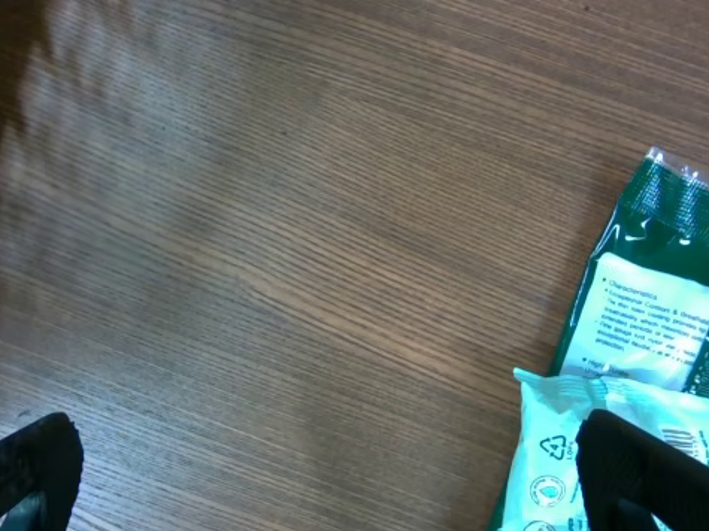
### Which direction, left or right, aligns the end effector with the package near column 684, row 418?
right

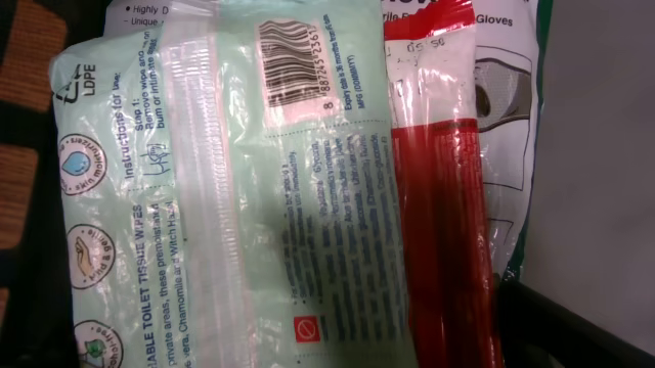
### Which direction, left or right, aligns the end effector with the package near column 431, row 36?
right

